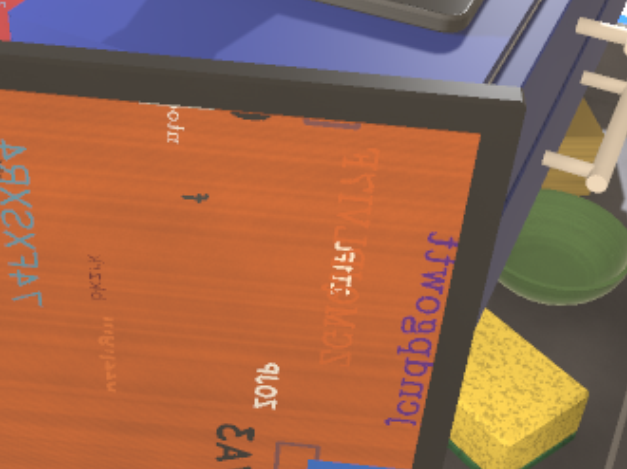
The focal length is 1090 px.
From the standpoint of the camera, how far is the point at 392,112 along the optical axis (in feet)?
0.81

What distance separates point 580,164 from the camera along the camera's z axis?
0.57m

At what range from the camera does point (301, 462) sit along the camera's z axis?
12.87 inches

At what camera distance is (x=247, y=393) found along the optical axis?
0.31 metres

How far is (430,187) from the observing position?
25.9 cm

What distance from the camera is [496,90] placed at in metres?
0.25

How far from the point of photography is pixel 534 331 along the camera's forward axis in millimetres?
645
